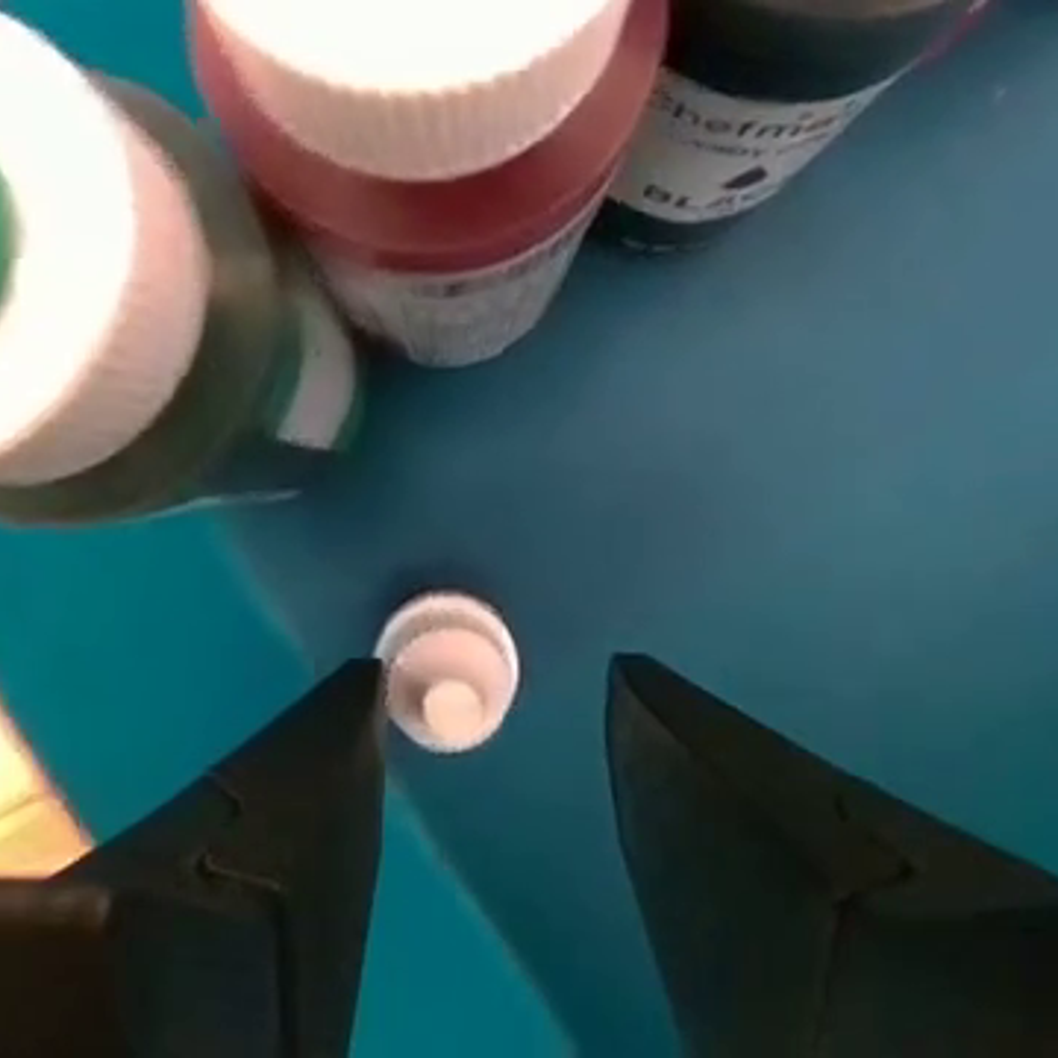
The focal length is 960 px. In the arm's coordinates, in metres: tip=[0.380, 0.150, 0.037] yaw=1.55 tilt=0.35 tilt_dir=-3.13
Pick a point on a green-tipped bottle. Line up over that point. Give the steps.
Green-tipped bottle: at (27, 324)
Spot straight below the gripper: (496, 689)
Error right in the image ~ -0.031 m
Error up in the image ~ 0.030 m
Image right, in the arm's axes = (cos(yaw), sin(yaw)) = (cos(1.55), sin(1.55)) = (0.021, 1.000)
Image up, in the arm's axes = (-sin(yaw), cos(yaw)) = (-1.000, 0.021)
Move = error right * image right + error up * image up = -0.031 * (0.021, 1.000) + 0.030 * (-1.000, 0.021) = (-0.031, -0.030) m
Goal = tip + move = (0.380, 0.150) + (-0.031, -0.030) = (0.349, 0.120) m
Length of the move = sqrt((-0.031)**2 + (-0.030)**2) = 0.043 m
Lined up before the move (within 0.02 m)? 0.043 >= 0.02, so no
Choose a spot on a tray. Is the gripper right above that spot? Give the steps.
Tray: at (938, 442)
Spot straight below the gripper: (496, 689)
Error right in the image ~ 0.068 m
Error up in the image ~ 0.033 m
Image right, in the arm's axes = (cos(yaw), sin(yaw)) = (cos(1.55), sin(1.55)) = (0.021, 1.000)
Image up, in the arm's axes = (-sin(yaw), cos(yaw)) = (-1.000, 0.021)
Move = error right * image right + error up * image up = 0.068 * (0.021, 1.000) + 0.033 * (-1.000, 0.021) = (-0.032, 0.069) m
Goal = tip + move = (0.380, 0.150) + (-0.032, 0.069) = (0.348, 0.219) m
Length of the move = sqrt((-0.032)**2 + 0.069**2) = 0.076 m
Lined up (within 0.02 m)? 0.076 >= 0.02, so no
